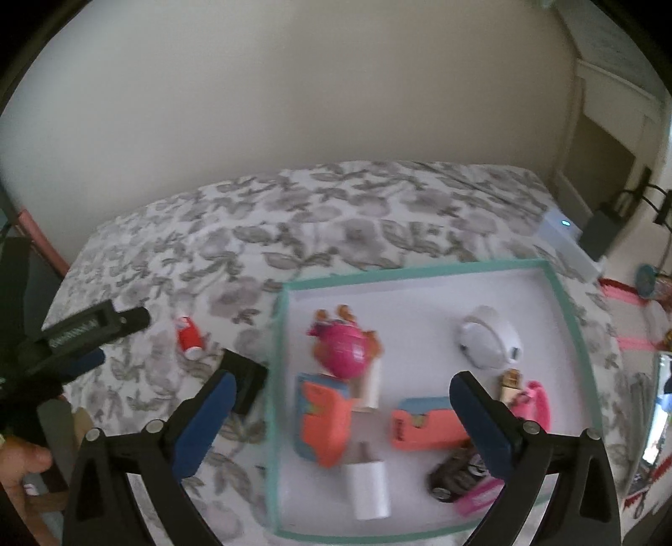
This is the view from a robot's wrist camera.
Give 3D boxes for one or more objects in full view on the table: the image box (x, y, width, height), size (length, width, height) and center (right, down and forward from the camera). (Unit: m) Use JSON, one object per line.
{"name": "red and white bottle", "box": [175, 315, 29, 45], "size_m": [0.056, 0.028, 0.019], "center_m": [-0.168, 0.070, 0.259]}

